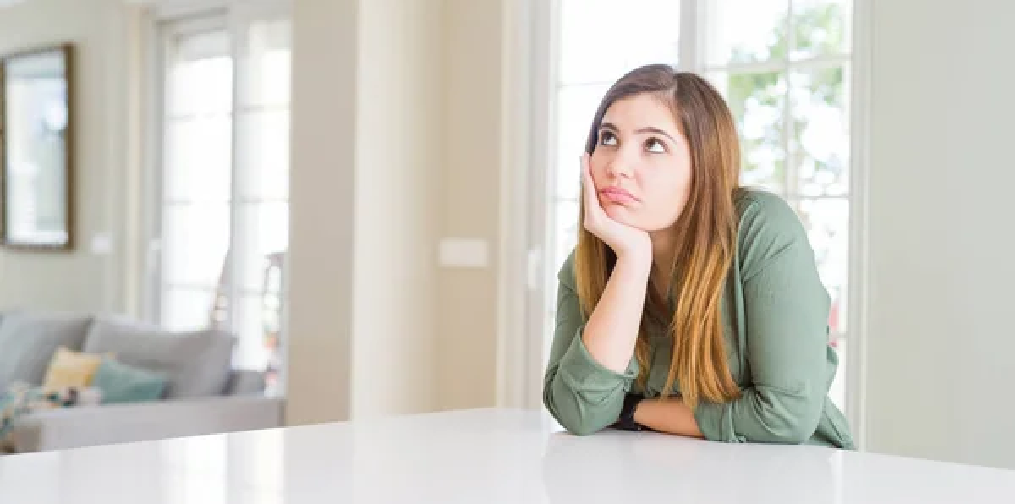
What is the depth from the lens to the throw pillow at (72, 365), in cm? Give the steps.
Edges: (42, 387), (102, 356)
True size across the view ≈ 25.9 cm
Size in the image = √((102 − 42)² + (387 − 356)²) = 68 px
Focal length ≈ 1270 px
Depth = focal length × true size / size in the image = 1270 × 25.9 / 68 = 483.7 cm
